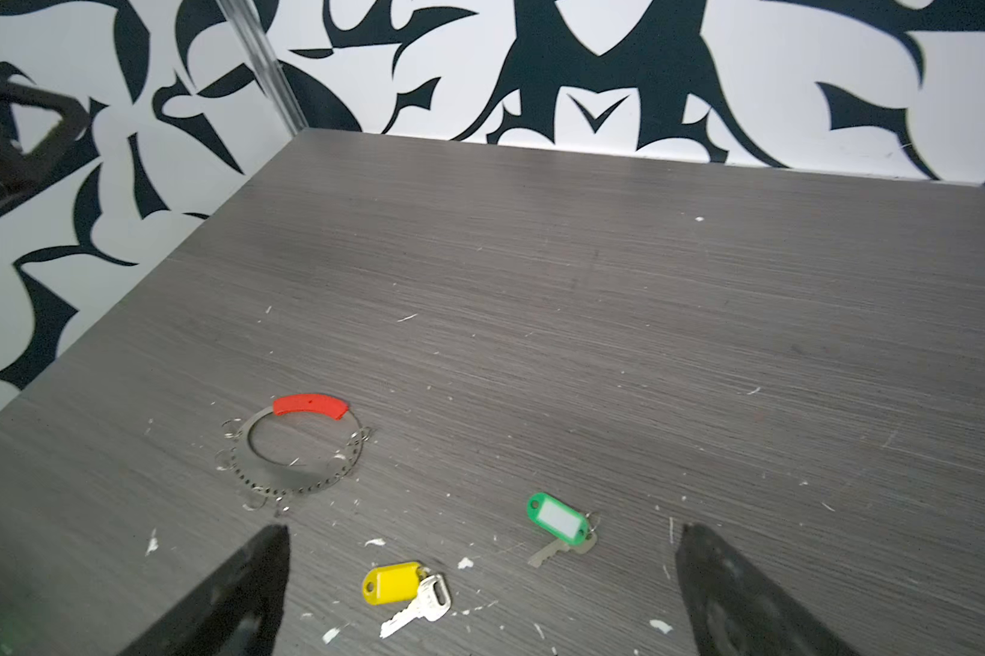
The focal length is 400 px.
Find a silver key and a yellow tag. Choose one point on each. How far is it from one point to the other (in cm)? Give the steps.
Silver key: at (558, 546), depth ≈ 29.9 cm
Yellow tag: at (390, 584), depth ≈ 29.9 cm
Offset across the image ≈ 12.7 cm
Depth offset = 29.9 - 29.9 = 0.0 cm
Straight-line distance = √(offset across the image² + depth offset²) = √(12.7² + 0.0²) = 12.7 cm
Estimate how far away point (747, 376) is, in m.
0.354
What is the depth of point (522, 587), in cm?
28.9
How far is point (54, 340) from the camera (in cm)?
56.6
